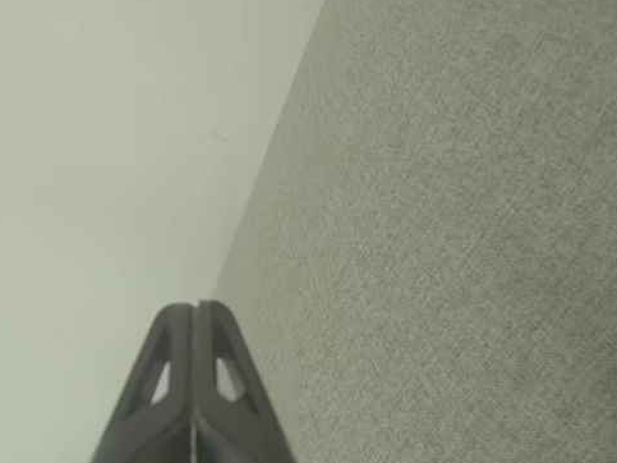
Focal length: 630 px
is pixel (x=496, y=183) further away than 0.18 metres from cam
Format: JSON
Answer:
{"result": true}
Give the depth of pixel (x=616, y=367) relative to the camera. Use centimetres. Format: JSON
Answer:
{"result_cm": 16.9}
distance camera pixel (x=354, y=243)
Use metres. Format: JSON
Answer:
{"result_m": 0.319}
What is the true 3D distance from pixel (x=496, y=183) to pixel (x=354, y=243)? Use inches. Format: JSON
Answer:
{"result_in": 3.9}
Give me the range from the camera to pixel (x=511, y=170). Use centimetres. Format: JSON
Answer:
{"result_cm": 22.7}
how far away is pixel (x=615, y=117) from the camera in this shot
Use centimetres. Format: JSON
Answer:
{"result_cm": 19.3}
